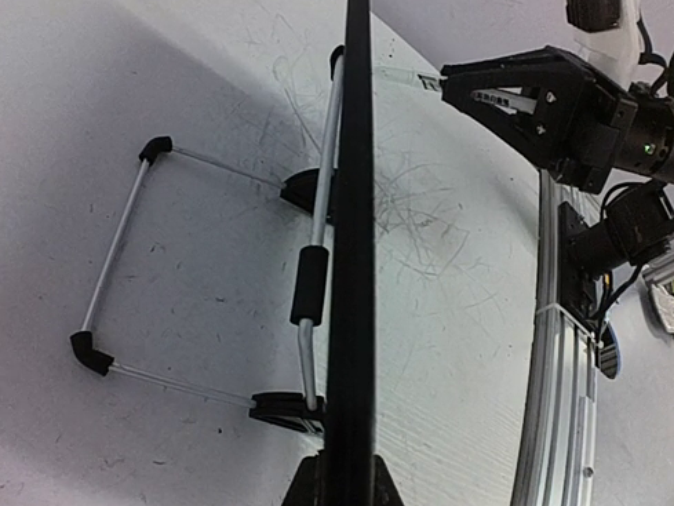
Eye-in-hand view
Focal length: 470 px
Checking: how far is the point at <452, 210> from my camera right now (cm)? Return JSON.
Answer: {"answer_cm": 45.9}
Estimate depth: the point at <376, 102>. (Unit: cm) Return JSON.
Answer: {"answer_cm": 47.1}
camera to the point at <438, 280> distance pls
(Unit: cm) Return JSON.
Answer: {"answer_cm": 39.5}
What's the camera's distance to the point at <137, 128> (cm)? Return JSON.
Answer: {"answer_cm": 29.1}
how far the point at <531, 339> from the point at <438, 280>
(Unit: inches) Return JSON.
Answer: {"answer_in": 5.2}
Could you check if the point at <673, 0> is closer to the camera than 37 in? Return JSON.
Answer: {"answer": true}
